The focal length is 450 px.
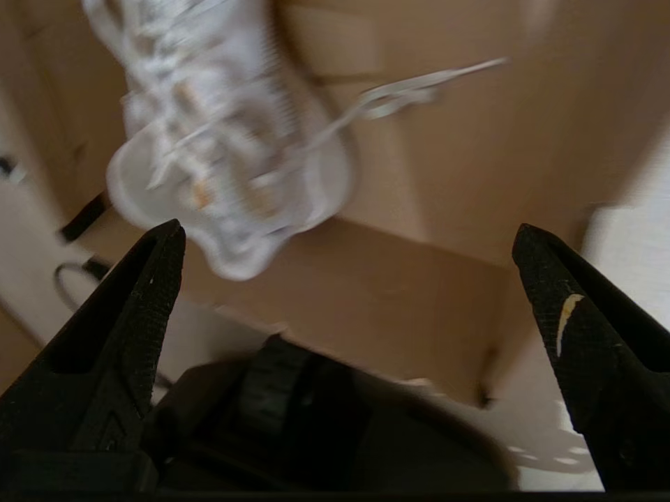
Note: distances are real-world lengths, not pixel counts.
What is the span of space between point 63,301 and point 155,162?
745 millimetres

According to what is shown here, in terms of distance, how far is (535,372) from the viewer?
426 mm

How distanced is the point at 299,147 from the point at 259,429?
294 millimetres

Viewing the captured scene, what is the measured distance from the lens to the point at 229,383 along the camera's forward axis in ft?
1.591

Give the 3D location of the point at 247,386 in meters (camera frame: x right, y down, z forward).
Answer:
(-0.091, 0.140, 0.459)

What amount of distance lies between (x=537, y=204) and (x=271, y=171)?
0.169 metres

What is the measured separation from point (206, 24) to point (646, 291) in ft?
1.070

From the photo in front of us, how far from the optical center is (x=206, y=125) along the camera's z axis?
0.804 feet

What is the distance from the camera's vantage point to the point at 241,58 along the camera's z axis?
9.30 inches

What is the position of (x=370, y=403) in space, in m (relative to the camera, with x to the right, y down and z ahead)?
(0.039, 0.171, 0.505)

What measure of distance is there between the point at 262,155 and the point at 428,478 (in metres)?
0.378

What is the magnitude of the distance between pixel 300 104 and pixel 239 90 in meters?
0.048

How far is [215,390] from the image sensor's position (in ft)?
1.578

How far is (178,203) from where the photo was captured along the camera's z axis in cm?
27.5

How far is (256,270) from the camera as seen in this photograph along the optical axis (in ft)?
0.953

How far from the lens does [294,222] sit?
0.984 ft

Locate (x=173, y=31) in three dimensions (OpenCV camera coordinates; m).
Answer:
(-0.081, -0.110, 0.220)

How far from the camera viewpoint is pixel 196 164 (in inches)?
10.09
